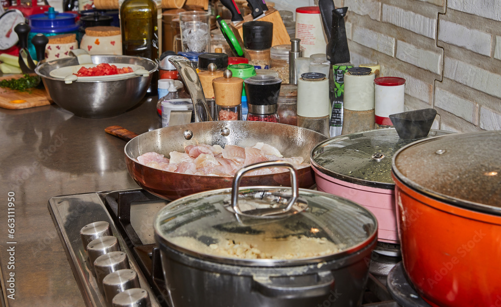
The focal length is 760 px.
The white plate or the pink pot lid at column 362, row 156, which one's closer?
pink pot lid
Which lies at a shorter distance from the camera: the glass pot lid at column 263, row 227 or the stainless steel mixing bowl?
glass pot lid
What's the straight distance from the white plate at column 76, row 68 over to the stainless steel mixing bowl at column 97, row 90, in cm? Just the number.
17.4
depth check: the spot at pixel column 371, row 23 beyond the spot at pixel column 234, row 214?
Yes.
